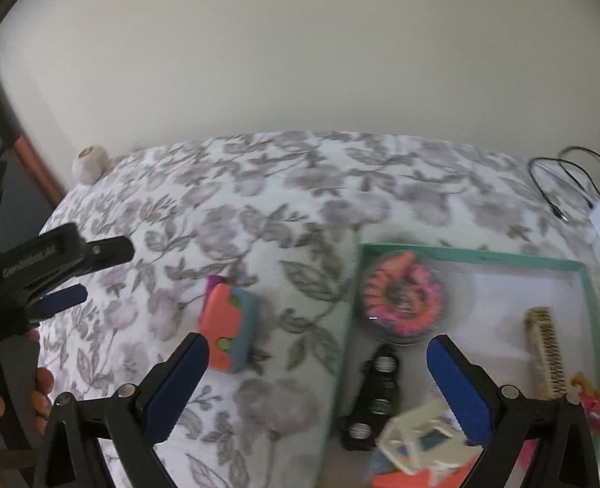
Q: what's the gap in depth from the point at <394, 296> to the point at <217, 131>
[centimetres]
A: My estimate is 30.1 centimeters.
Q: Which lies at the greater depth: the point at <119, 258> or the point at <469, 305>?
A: The point at <469, 305> is further.
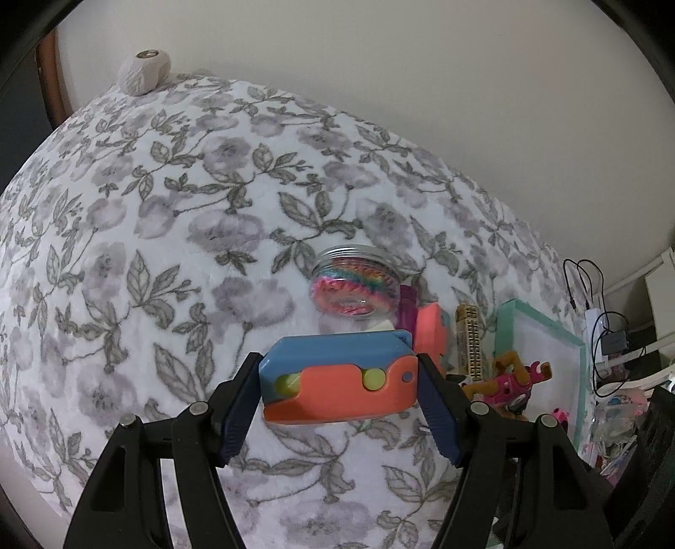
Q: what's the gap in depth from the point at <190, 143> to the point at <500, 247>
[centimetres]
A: My estimate is 6.5 centimeters.
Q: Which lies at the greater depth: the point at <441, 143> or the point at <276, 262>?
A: The point at <441, 143> is further.
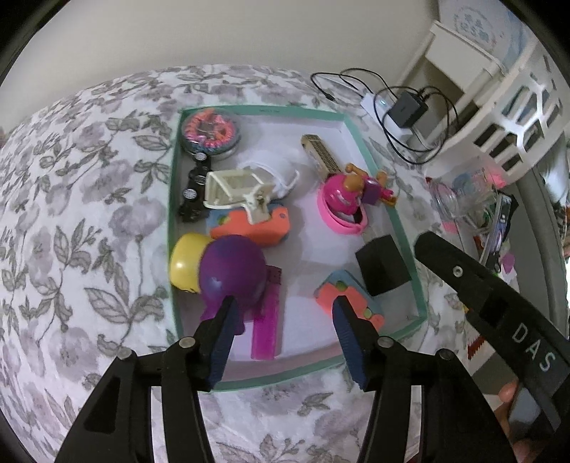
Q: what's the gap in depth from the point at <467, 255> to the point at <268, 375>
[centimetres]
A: My estimate is 7.1 centimeters.
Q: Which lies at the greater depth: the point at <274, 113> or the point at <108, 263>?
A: The point at <274, 113> is further.
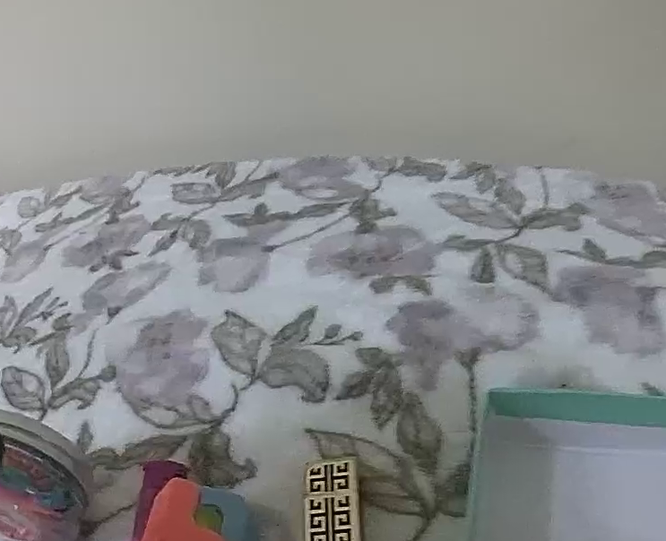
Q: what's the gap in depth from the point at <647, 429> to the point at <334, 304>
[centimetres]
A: My estimate is 10.6 centimeters.
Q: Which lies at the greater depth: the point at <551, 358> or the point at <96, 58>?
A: The point at <96, 58> is further.
